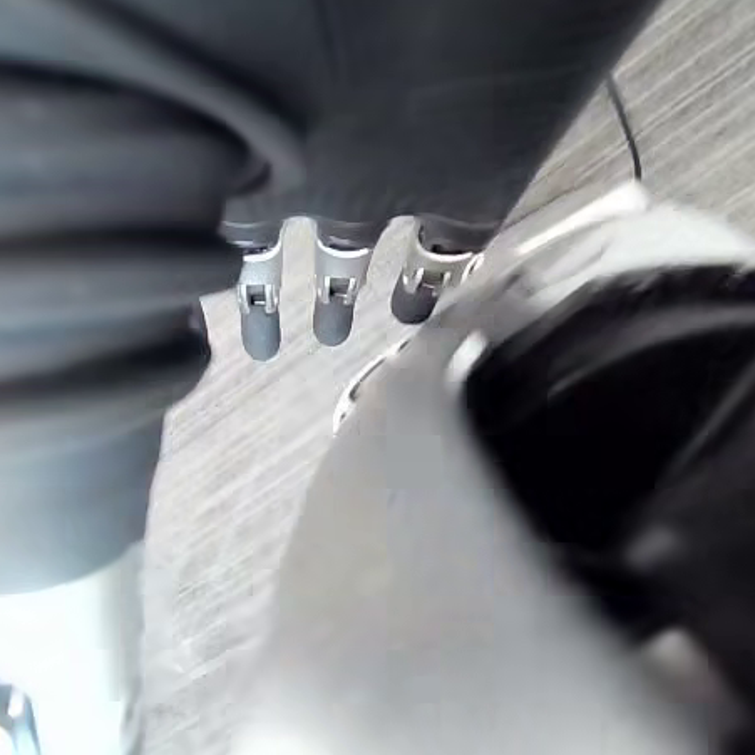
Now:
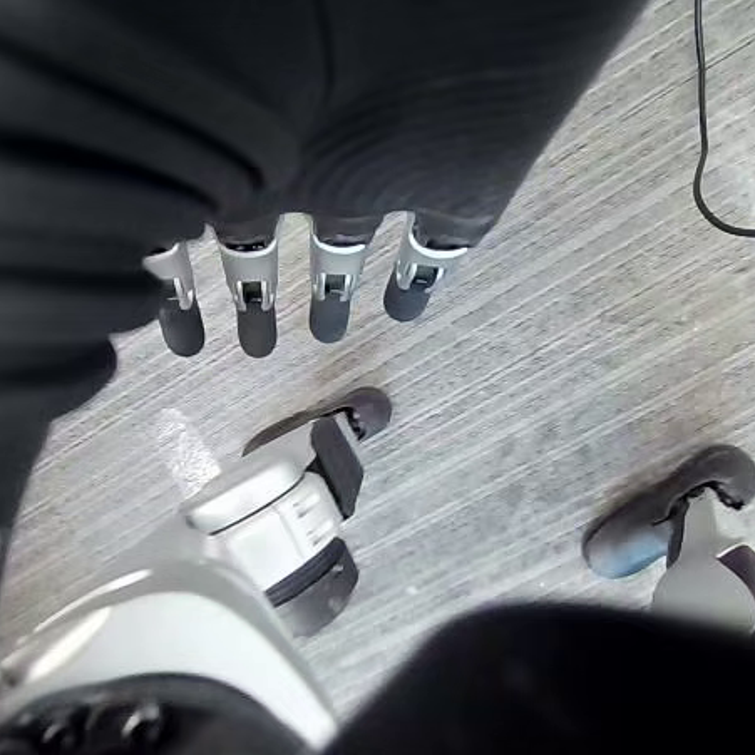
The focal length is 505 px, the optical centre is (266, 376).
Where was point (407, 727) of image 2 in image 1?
on the gripper
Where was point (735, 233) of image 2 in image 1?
hidden
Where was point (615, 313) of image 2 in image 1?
hidden
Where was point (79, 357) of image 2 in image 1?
on the gripper
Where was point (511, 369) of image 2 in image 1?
hidden
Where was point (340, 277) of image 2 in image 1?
on the gripper
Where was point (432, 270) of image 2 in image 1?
on the gripper
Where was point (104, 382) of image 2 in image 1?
on the gripper
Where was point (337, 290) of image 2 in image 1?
on the gripper
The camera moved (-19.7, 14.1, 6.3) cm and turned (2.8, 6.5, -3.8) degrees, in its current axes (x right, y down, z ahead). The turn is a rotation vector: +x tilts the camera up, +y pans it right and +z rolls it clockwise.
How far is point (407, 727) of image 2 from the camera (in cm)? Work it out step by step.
Match in image 1: it moves with the camera, so can't triangulate
Estimated depth: about 4.8 cm
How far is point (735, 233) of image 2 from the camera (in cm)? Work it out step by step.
Match in image 1: hidden, so can't triangulate
Estimated depth: about 49.4 cm
